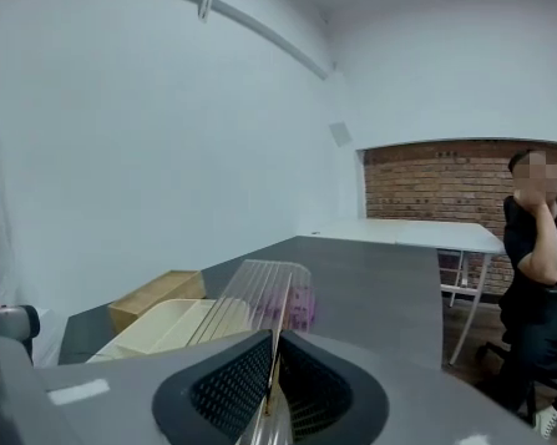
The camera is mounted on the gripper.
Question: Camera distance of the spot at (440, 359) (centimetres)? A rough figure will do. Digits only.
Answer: 19

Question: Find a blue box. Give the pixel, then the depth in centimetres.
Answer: not in this picture

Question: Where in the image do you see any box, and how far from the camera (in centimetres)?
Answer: (161, 327), 21cm

